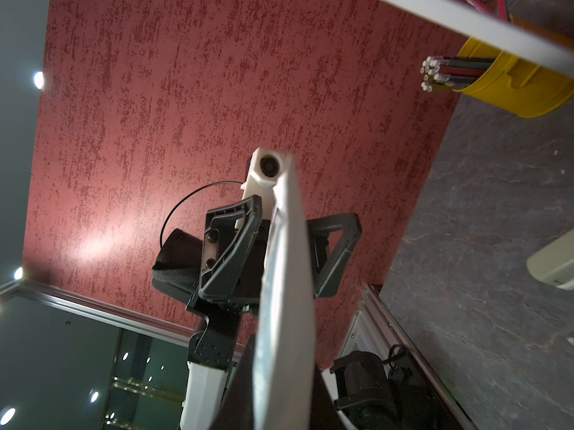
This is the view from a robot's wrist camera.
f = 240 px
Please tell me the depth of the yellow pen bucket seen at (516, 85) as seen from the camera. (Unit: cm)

32.4 centimetres

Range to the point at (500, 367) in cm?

31.8 centimetres

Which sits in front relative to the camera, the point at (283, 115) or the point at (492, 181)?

the point at (492, 181)

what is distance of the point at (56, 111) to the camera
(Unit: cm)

55.9 centimetres

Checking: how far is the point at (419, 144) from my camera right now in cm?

61.9 centimetres

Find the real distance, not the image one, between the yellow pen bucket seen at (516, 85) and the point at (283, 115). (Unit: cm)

41.0 centimetres

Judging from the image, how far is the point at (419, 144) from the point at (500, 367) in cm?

46.0 centimetres

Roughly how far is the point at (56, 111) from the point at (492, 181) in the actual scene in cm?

92.7 centimetres

